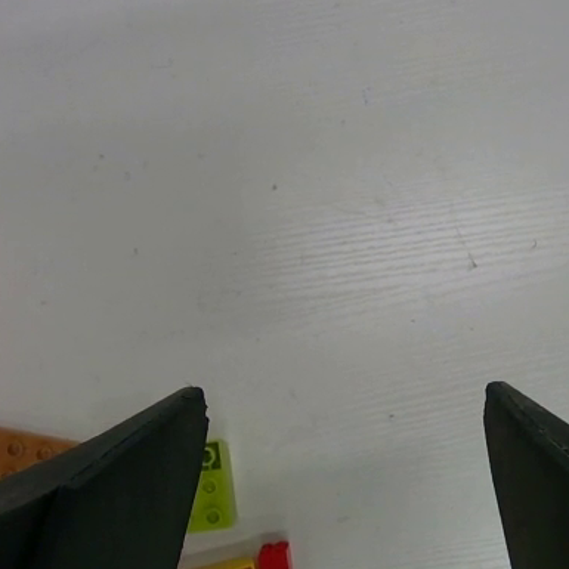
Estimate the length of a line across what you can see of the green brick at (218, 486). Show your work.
Real span ≈ 4.3 cm
Edge pixels: (210, 529), (227, 447)
Apparent span = √((227 − 210)² + (529 − 447)²) = 84 px
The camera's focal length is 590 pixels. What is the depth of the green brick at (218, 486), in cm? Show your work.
Distance from the camera = focal length × real span / apparent span = 590 × 4.3 / 84 = 30.2 cm
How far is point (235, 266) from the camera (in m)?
0.335
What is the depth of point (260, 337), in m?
0.333
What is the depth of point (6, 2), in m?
0.339
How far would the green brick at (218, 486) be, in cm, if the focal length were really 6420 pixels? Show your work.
Distance from the camera = focal length × real span / apparent span = 6420 × 4.3 / 84 = 328.6 cm
